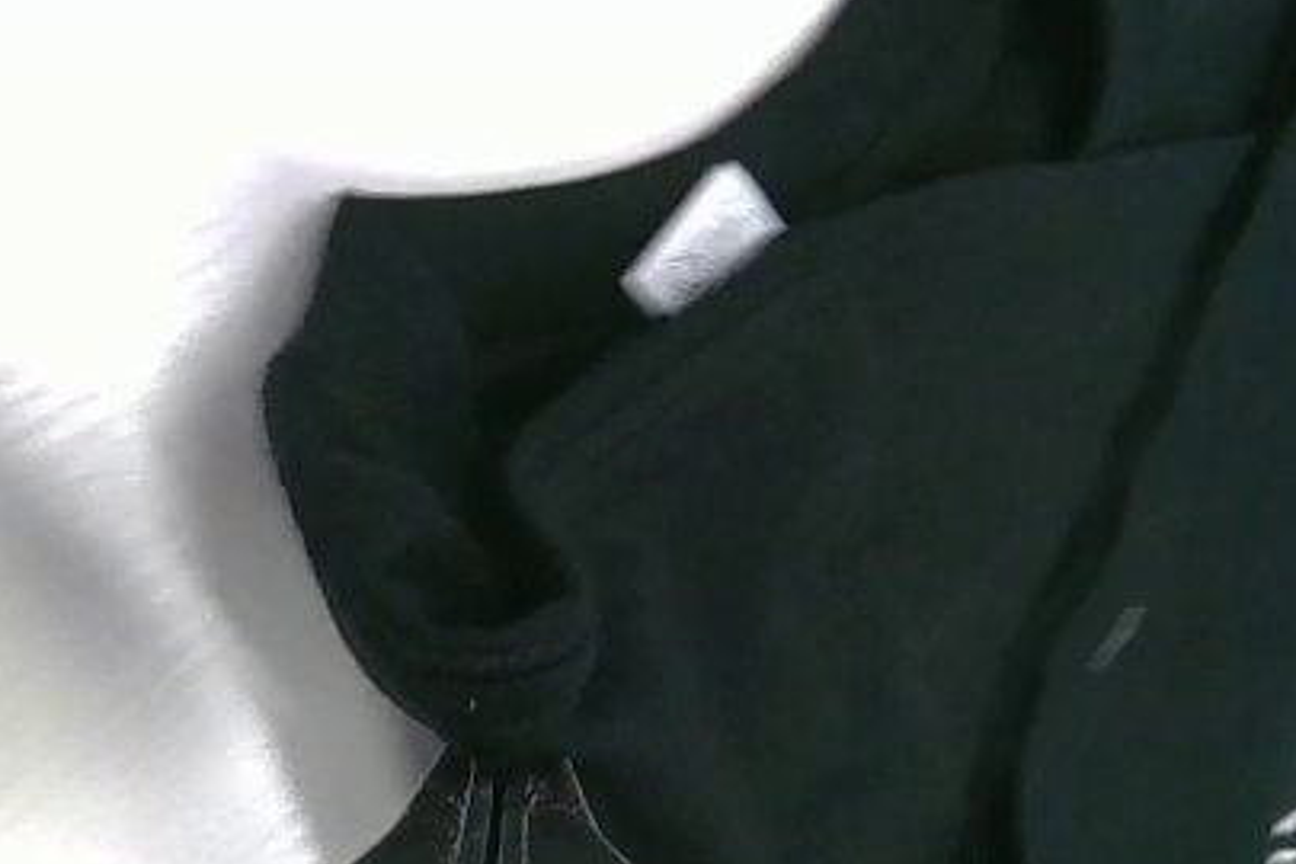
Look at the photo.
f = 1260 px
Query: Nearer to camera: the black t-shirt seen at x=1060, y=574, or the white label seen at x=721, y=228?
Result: The white label is closer.
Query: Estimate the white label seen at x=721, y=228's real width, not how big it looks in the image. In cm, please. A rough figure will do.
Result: I'd estimate 1 centimetre.
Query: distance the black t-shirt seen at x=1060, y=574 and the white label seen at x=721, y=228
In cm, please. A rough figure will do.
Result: Estimated: 10 centimetres.
